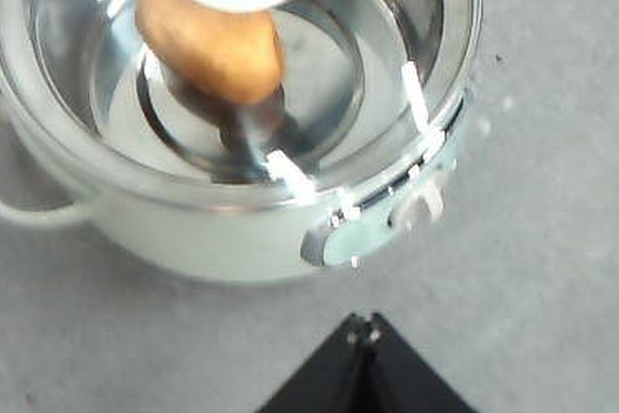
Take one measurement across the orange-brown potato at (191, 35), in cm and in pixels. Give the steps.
True size ~ 8.4 cm
Edges: (136, 15), (282, 69)
Apparent size = sqrt((282 - 136)**2 + (69 - 15)**2) = 156 px
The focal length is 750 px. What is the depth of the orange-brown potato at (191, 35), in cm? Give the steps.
Depth = focal length * true size / apparent size = 750 * 8.4 / 156 = 40.4 cm
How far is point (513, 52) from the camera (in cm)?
52.8
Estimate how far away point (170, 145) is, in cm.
42.8
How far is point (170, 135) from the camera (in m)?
0.43
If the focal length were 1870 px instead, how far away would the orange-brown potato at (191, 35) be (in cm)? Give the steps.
Depth = focal length * true size / apparent size = 1870 * 8.4 / 156 = 100.7 cm
